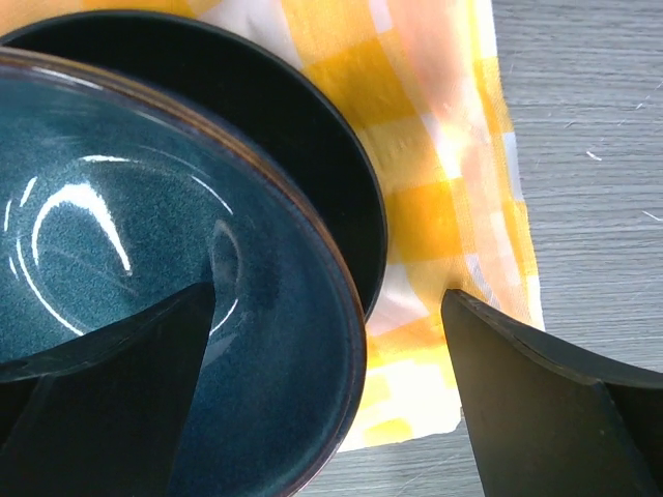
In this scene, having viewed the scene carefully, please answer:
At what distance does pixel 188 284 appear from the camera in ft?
0.490

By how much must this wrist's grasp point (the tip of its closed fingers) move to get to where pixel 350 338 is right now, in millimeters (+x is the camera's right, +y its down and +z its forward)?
(7, 4, -50)

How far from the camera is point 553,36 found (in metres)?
0.145

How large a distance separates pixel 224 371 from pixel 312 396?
4.5 cm

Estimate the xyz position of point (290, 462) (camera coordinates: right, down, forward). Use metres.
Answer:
(-0.013, 0.064, 0.121)

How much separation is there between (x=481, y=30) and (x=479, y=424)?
10.5cm

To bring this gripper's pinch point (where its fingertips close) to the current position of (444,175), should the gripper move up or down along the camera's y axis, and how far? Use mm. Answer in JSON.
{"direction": "up", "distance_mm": 41}

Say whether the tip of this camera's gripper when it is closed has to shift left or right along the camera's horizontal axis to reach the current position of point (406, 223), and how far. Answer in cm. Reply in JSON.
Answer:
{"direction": "right", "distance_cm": 2.9}

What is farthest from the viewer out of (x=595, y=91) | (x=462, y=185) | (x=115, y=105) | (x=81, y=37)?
(x=595, y=91)

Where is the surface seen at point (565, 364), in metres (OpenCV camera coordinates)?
(0.045, 0.022, 0.077)

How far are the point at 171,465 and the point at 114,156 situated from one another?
9.3 cm

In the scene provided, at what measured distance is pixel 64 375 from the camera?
6.8cm

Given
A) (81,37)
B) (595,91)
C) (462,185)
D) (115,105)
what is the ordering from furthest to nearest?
(595,91) > (462,185) > (81,37) > (115,105)

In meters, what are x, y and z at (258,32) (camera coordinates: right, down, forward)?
(-0.022, -0.063, 0.117)

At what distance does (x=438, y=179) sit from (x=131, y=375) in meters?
0.103

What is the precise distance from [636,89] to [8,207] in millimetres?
229

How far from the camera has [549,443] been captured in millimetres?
75

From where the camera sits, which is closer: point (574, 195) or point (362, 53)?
point (362, 53)

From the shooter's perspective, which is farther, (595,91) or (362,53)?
(595,91)

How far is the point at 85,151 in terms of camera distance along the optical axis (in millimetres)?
122

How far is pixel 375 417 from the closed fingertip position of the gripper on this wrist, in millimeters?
84

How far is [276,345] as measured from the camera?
0.141 m

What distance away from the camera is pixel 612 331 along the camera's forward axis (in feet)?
0.697

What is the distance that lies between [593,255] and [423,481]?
168 mm

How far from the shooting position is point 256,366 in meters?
0.145

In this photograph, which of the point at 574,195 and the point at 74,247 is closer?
the point at 74,247

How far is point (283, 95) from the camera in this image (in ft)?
0.398
